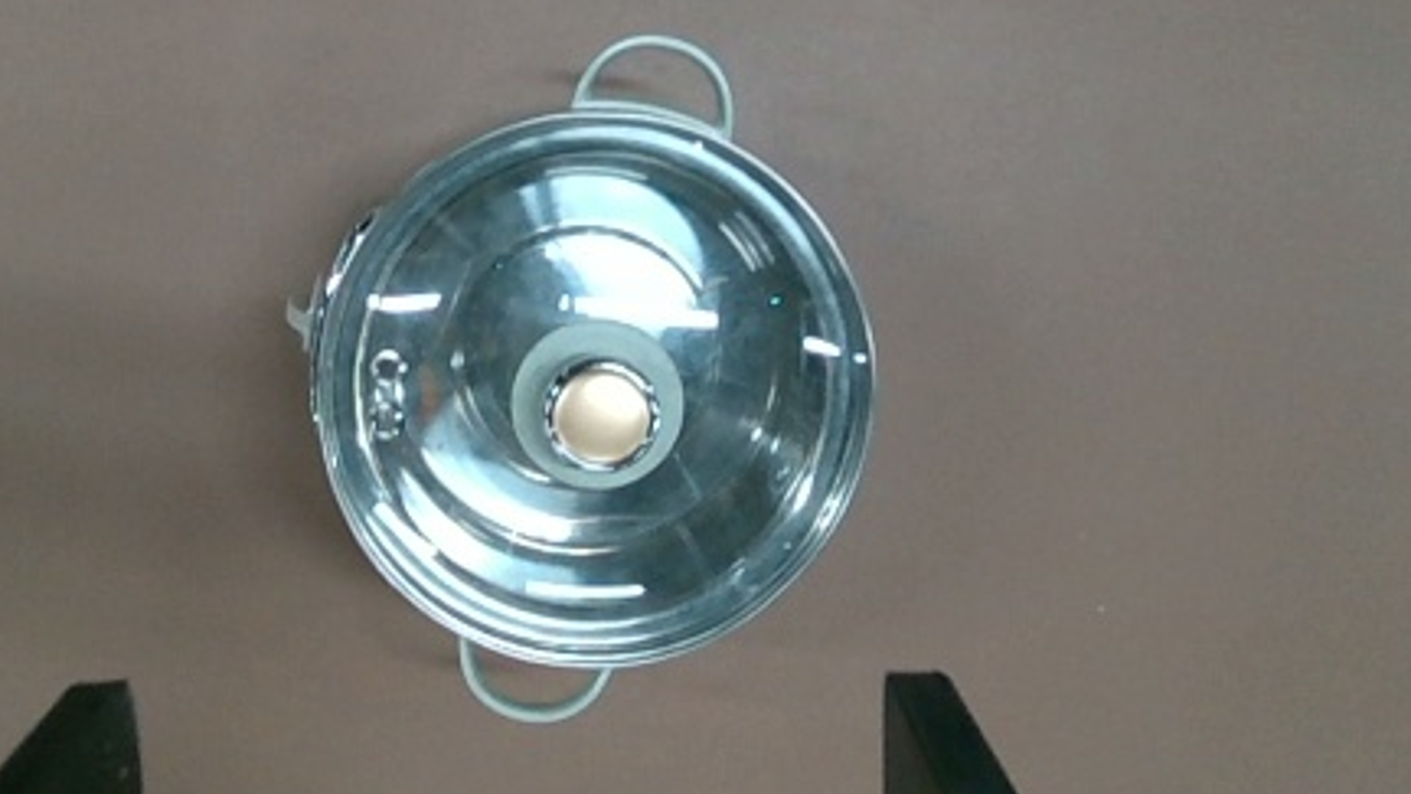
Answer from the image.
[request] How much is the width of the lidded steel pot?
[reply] Approx. 24.6cm
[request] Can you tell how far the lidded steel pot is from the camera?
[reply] Approx. 49.4cm
